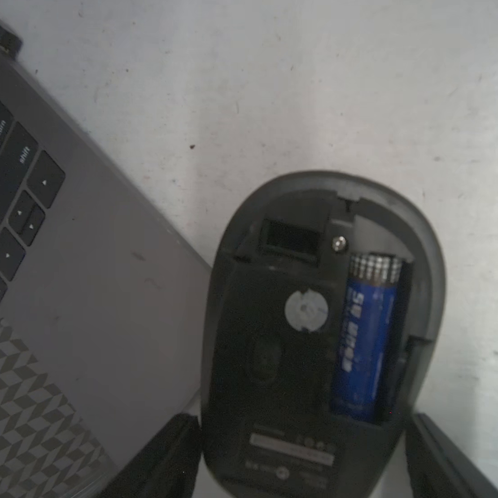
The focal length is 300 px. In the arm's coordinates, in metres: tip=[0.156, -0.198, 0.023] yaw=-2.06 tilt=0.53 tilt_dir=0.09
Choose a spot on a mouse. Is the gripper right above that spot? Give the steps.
Mouse: pixel (276, 358)
Where the gripper would land: (273, 411)
Error right in the picture ≈ 0.005 m
Error up in the picture ≈ 0.021 m
Picture right, in the arm's axes = (cos(yaw), sin(yaw)) = (cos(-2.06), sin(-2.06)) = (-0.470, -0.883)
Picture up, in the arm's axes = (-sin(yaw), cos(yaw)) = (0.883, -0.470)
Move = error right × picture right + error up × picture up = 0.005 × (-0.470, -0.883) + 0.021 × (0.883, -0.470) = (0.016, -0.014) m
New position = tip + move = (0.156, -0.198) + (0.016, -0.014) = (0.172, -0.212) m
Length of the move = √(0.016² + (-0.014)²) = 0.021 m
Lined up (within 0.02 m)? 0.021 ≥ 0.02, so no
